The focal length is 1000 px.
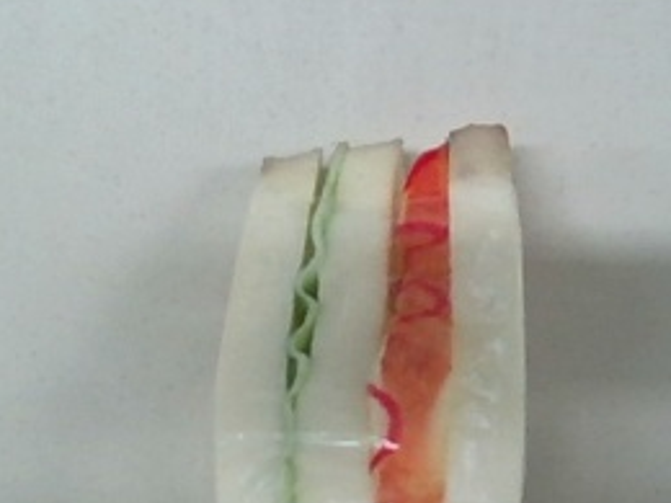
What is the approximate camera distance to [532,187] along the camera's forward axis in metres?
0.206

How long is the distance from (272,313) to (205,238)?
0.210 ft

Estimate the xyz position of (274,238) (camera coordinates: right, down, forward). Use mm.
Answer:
(-9, -2, 162)

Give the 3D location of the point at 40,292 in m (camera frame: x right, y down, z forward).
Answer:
(-0.062, 0.009, 0.218)

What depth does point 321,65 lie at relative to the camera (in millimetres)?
207

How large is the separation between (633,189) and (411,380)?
87 mm

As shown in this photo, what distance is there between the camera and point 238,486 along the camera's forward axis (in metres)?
0.137

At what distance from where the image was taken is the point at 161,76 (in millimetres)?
210

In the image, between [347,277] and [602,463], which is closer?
[347,277]

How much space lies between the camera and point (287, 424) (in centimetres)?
14.0

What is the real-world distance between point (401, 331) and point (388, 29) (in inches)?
3.14

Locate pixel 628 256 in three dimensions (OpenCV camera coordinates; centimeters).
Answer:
(6.1, 0.1, 20.7)

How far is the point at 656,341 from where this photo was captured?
0.684 feet

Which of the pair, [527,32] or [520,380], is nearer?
[520,380]

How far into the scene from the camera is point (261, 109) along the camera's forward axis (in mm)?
209

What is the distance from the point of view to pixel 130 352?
8.60 inches

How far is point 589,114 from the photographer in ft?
0.668

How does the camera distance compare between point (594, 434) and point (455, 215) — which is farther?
point (594, 434)

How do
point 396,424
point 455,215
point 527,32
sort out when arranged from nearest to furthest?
point 396,424 < point 455,215 < point 527,32

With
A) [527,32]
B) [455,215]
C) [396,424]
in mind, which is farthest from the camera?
[527,32]

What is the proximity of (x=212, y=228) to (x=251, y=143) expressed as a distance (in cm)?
1.9

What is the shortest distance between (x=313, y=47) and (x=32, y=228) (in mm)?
69

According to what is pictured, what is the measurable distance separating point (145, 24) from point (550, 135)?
3.27 inches
